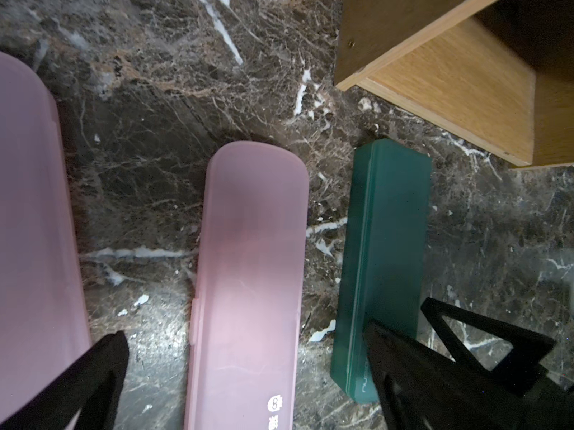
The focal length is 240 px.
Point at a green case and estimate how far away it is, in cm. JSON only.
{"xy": [391, 176], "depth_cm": 20.0}
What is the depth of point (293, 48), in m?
0.19
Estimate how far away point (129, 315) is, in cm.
14.4
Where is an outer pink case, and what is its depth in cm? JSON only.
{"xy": [247, 302], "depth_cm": 15.6}
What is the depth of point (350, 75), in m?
0.19
